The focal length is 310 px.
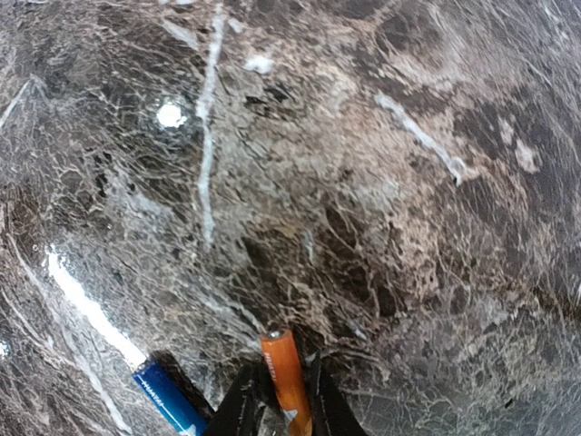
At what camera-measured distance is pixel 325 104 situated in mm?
95

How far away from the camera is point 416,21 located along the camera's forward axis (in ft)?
0.311

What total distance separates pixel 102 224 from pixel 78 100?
1.90 inches

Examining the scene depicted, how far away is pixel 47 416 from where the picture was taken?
0.310 ft

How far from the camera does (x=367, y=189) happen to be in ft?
0.314

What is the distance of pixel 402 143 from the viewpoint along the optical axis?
0.096 meters

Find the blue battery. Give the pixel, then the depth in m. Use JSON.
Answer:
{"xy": [168, 396], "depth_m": 0.087}

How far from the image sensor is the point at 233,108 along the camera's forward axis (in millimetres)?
94

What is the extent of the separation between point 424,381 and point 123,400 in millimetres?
115

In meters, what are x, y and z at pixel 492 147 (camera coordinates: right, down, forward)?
(0.079, -0.027, 0.096)

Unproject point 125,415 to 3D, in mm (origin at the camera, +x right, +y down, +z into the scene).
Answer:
(-62, 78, 95)

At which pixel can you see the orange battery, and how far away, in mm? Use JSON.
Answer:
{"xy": [286, 382], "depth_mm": 85}

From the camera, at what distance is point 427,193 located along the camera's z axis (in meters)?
0.096

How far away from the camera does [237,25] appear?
9.4 centimetres

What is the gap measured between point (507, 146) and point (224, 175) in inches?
4.17
